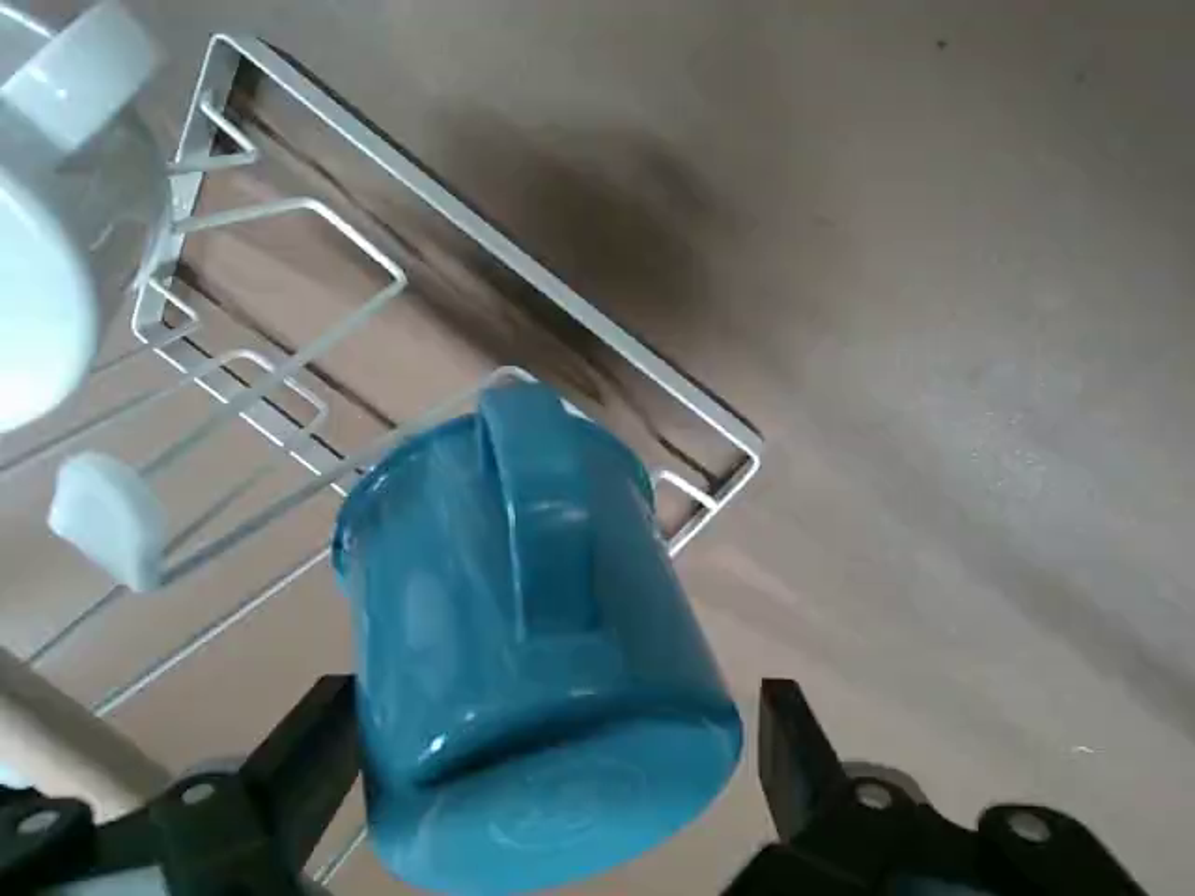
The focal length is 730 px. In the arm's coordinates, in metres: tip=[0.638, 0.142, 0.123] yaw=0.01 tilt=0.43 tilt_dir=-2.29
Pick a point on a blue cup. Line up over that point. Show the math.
Blue cup: pixel (533, 644)
Going straight down, the gripper lands at: (562, 693)
Error right in the picture ≈ 0.007 m (as if seen from straight overhead; perspective puts the point's pixel left of the landing spot)
Error up in the picture ≈ 0.039 m
Picture right, in the arm's axes = (cos(yaw), sin(yaw)) = (cos(0.01), sin(0.01)) = (1.000, 0.010)
Picture up, in the arm's axes = (-sin(yaw), cos(yaw)) = (-0.010, 1.000)
Move = error right × picture right + error up × picture up = 0.007 × (1.000, 0.010) + 0.039 × (-0.010, 1.000) = (0.007, 0.039) m
Target = tip + move = (0.638, 0.142) + (0.007, 0.039) = (0.645, 0.181) m
Length of the move = √(0.007² + 0.039²) = 0.040 m
Lined up already (within 0.02 m)? 0.040 ≥ 0.02, so no
